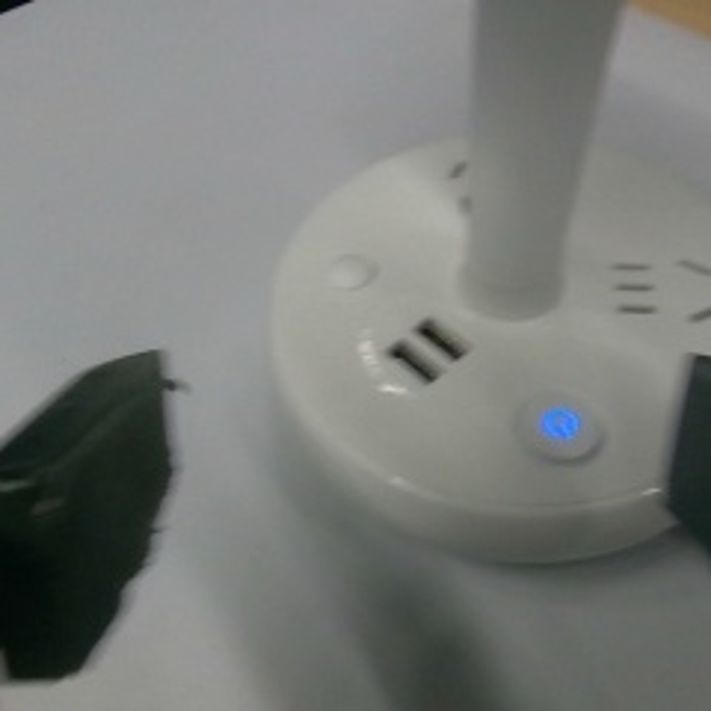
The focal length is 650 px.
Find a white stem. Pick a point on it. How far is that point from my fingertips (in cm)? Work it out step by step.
Where the fingertips would meet: at (404, 404), depth ≈ 11.2 cm
White stem: at (540, 37), depth ≈ 9.4 cm
Forward = object depth - fingertip depth = 9.4 - 11.2 = -1.8 cm
Right of the fingertips ≈ 1.8 cm
Down from the fingertips ≈ -5.5 cm
Straight-line distance = √(forward² + right² + down²) = √((-1.8)² + 1.8² + (-5.5)²) = 6.1 cm
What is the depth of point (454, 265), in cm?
15.5
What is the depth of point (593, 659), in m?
0.129
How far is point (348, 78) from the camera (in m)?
0.260
